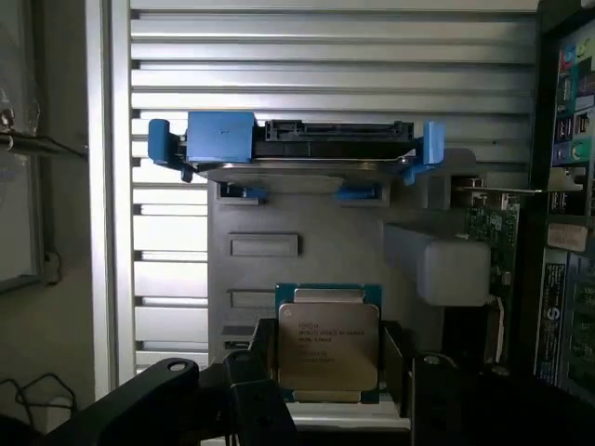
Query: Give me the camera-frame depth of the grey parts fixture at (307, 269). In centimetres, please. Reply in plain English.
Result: 30.0 cm or so.
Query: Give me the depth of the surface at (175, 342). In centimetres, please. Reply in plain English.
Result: 31.6 cm or so.
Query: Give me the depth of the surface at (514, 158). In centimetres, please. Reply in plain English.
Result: 29.7 cm or so.
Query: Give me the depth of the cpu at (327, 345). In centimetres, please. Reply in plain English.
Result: 14.2 cm or so.
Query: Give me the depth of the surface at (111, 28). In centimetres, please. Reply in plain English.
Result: 30.2 cm or so.
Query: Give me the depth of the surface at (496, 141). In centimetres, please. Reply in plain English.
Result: 29.6 cm or so.
